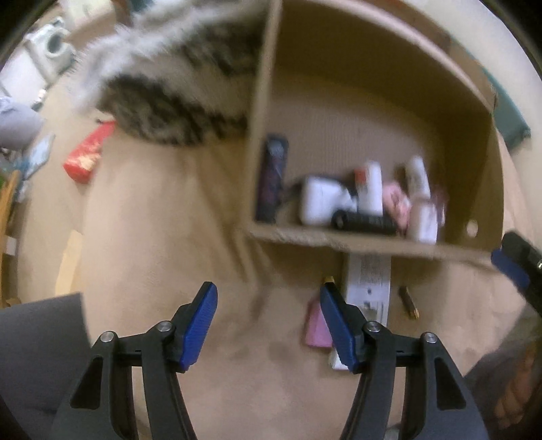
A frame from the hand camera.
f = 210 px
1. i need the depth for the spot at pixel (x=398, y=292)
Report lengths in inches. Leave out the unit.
7.2
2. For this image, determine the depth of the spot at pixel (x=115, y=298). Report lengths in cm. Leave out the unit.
14.6
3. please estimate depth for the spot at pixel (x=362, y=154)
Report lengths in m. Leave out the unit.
0.195
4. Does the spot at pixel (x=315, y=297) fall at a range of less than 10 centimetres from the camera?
No.
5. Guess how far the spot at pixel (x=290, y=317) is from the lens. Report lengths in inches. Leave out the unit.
6.5
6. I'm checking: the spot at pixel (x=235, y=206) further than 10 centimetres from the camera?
Yes.
